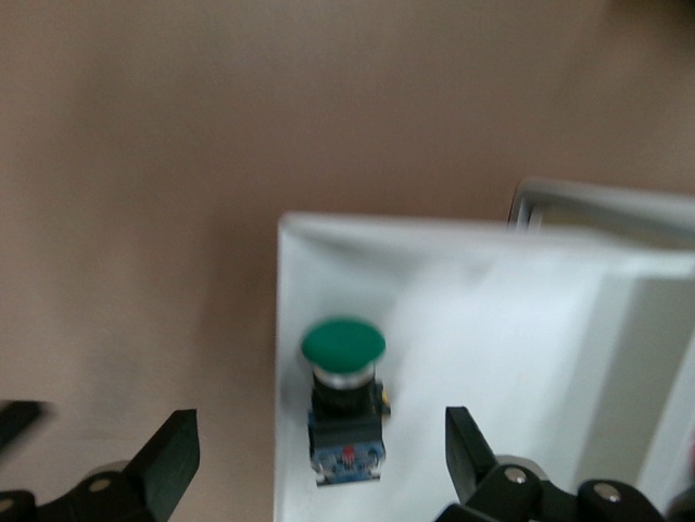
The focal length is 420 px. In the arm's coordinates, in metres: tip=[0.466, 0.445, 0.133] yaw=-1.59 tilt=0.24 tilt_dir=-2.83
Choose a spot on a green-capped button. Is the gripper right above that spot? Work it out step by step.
Green-capped button: pixel (341, 345)
Going straight down, the gripper lands at: (319, 355)
Gap right in the image ≈ 0.011 m
Gap up in the image ≈ 0.001 m
Image right, in the arm's axes = (cos(yaw), sin(yaw)) = (cos(-1.59), sin(-1.59)) = (-0.019, -1.000)
Image up, in the arm's axes = (-sin(yaw), cos(yaw)) = (1.000, -0.019)
Move = gap right × image right + gap up × image up = 0.011 × (-0.019, -1.000) + 0.001 × (1.000, -0.019) = (0.001, -0.011) m
Goal = tip + move = (0.466, 0.445) + (0.001, -0.011) = (0.467, 0.434) m
Length of the move = √(0.001² + (-0.011)²) = 0.011 m
Lined up (within 0.02 m)? 0.011 < 0.02, so yes
